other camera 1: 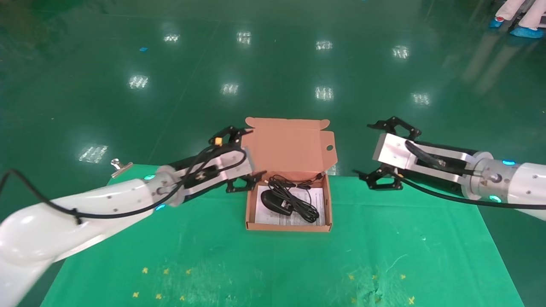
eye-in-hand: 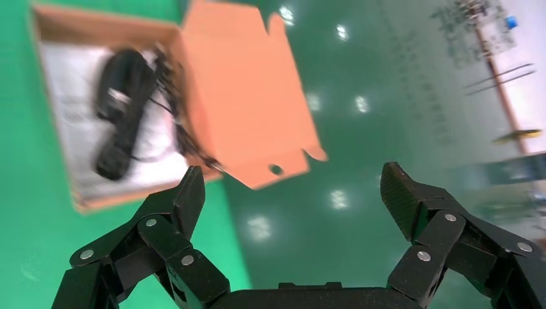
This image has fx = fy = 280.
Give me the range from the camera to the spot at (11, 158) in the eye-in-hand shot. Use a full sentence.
From the lens, the spot at (11, 158) in the eye-in-hand shot is about 11.9 inches away.

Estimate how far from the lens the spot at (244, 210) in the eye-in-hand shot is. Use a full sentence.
The spot at (244, 210) in the eye-in-hand shot sits 19.1 inches from the camera.

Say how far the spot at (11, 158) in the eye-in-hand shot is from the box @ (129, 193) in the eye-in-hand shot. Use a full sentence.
As the crow flies, the spot at (11, 158) in the eye-in-hand shot to the box @ (129, 193) in the eye-in-hand shot is 4.9 inches.

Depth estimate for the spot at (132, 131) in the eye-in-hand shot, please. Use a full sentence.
Seen from the camera, the spot at (132, 131) in the eye-in-hand shot lies at a depth of 14.7 inches.

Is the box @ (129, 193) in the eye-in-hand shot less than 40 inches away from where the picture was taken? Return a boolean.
true

